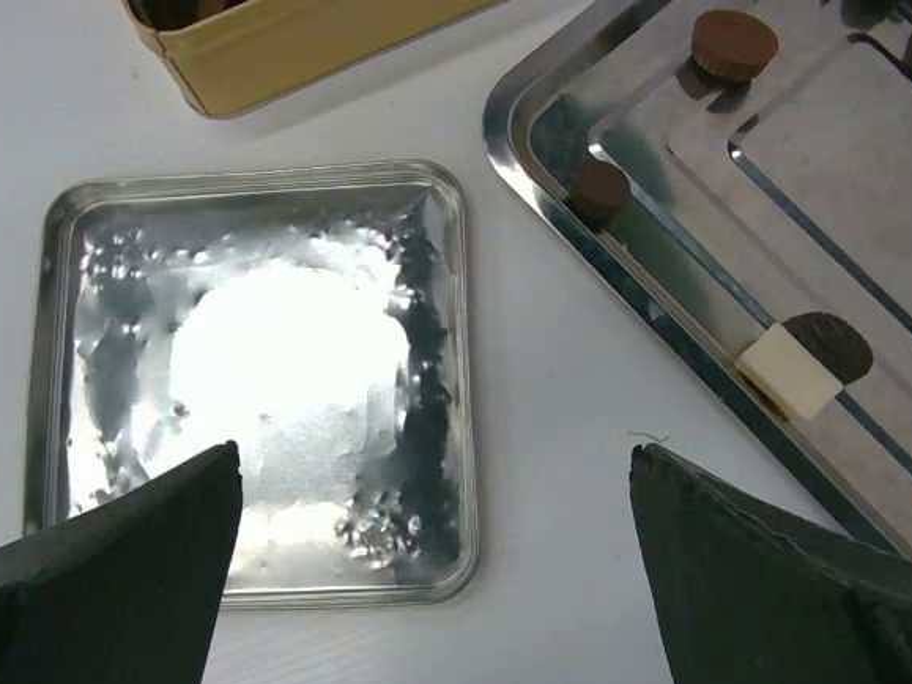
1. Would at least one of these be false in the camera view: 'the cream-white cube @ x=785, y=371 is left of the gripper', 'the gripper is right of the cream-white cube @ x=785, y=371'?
yes
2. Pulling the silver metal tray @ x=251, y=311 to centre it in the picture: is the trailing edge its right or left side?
left
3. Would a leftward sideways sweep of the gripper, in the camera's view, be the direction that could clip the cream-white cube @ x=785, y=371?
no
